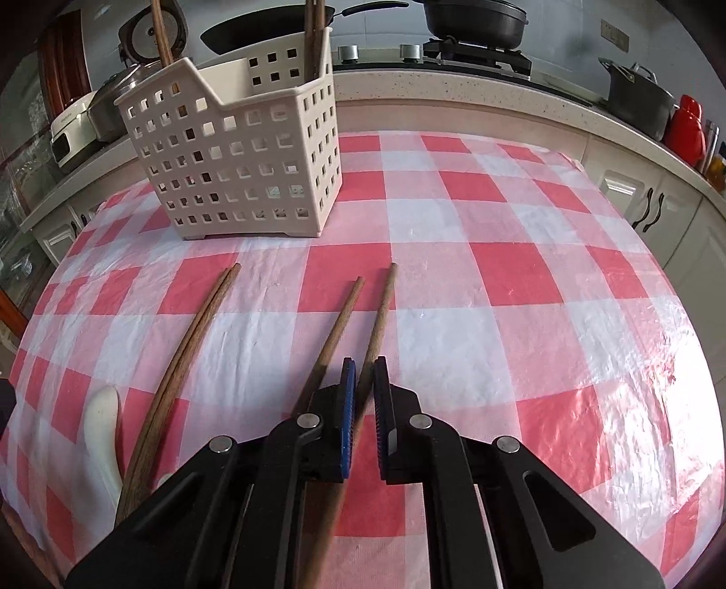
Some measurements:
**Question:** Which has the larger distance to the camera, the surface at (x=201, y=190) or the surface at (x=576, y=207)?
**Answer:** Seen from the camera, of the surface at (x=201, y=190) and the surface at (x=576, y=207) the further one is the surface at (x=576, y=207).

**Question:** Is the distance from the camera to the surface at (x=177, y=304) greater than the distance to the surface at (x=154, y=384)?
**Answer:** yes

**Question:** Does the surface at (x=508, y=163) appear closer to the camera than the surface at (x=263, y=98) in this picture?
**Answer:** no

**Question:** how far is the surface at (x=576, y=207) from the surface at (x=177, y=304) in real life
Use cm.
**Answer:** The vector from the surface at (x=177, y=304) to the surface at (x=576, y=207) has a length of 37.3 cm.

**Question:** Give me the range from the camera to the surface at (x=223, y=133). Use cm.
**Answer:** The z-distance from the camera to the surface at (x=223, y=133) is 13.2 cm.

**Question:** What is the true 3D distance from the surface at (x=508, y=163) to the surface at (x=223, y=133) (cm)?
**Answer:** As the crow flies, the surface at (x=508, y=163) to the surface at (x=223, y=133) is 30.4 cm.

